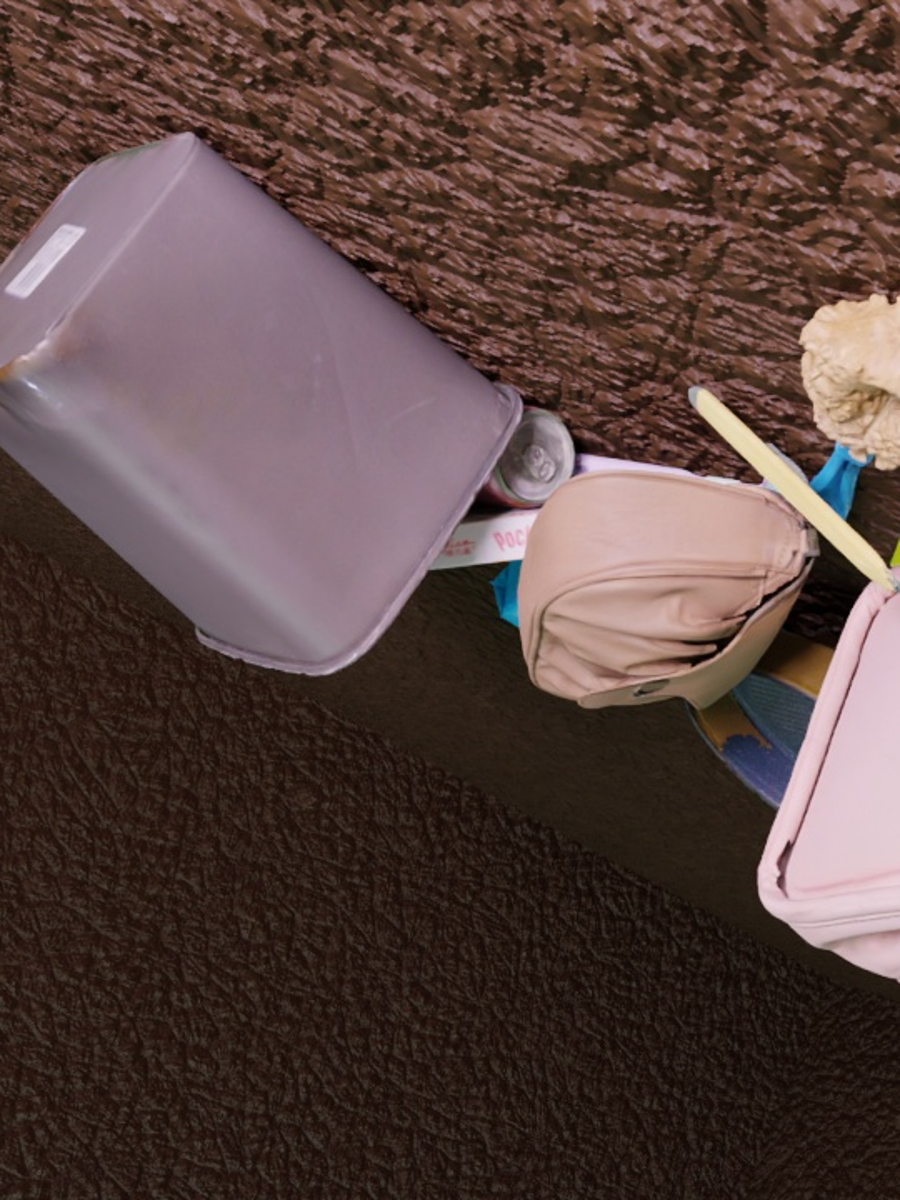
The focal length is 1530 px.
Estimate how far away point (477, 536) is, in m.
0.911
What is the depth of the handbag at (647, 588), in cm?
82.1
